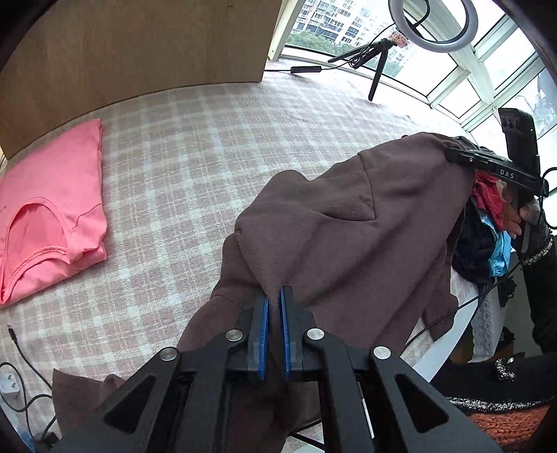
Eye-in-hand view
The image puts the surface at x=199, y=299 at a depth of 0.202 metres.
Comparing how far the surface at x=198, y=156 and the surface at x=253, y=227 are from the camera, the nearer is the surface at x=253, y=227.
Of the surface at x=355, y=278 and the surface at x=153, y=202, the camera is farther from the surface at x=153, y=202.
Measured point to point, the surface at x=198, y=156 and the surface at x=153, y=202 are 0.085 metres apart.
